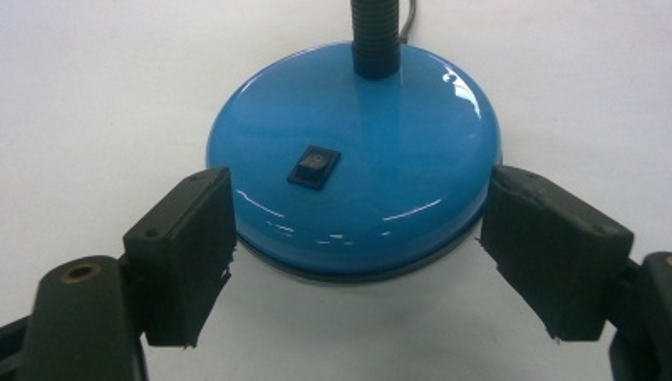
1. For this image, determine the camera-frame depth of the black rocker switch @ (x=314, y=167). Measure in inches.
6.0 inches from the camera.
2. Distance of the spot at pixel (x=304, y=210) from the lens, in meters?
Depth: 0.144 meters.
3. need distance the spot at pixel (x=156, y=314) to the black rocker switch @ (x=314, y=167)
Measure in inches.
Somewhere around 3.6 inches.
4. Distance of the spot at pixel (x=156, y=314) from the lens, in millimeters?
The depth is 72 millimeters.
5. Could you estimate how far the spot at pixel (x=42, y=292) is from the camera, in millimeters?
Estimated at 60 millimeters.
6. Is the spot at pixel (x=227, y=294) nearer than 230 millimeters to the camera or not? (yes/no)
yes
